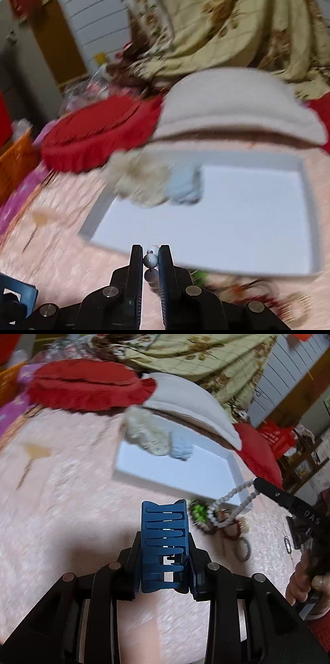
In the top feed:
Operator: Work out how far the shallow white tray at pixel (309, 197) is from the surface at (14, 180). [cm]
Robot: Around 74.0 cm, point to point.
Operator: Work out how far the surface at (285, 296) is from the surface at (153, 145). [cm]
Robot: Around 39.3 cm, point to point.
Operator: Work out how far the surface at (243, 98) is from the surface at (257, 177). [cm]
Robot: Around 17.0 cm, point to point.
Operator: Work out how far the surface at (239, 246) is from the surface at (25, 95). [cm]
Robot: Around 191.4 cm, point to point.
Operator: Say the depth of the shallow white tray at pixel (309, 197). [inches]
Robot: Somewhere near 9.8 in.
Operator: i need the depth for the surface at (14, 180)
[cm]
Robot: Its depth is about 51.3 cm.
